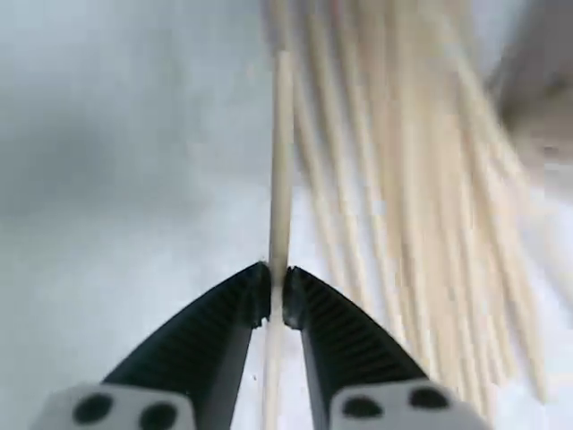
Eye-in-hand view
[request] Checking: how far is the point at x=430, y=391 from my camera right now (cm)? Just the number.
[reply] 7.9
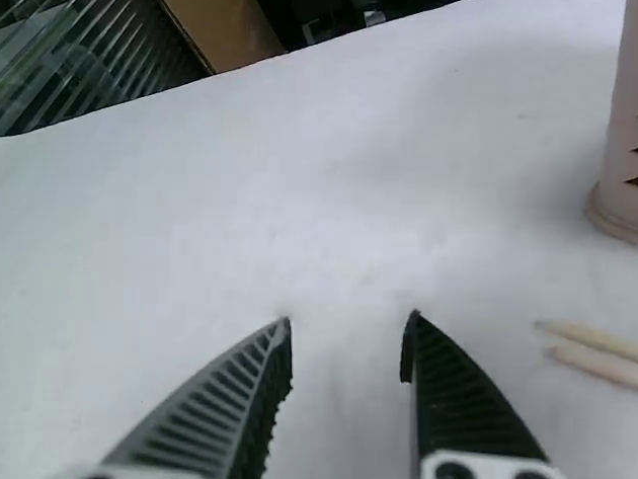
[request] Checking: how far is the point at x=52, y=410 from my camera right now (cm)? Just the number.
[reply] 25.3
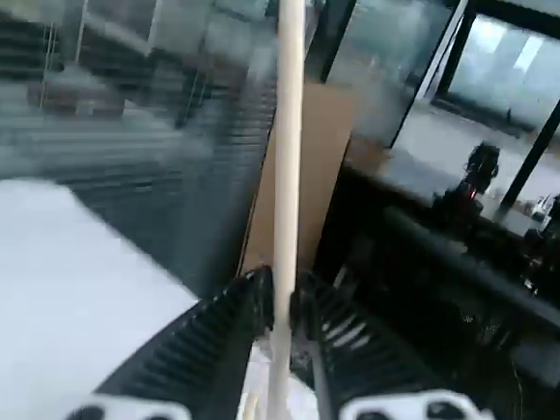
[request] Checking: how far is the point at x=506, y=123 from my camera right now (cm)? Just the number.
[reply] 185.9
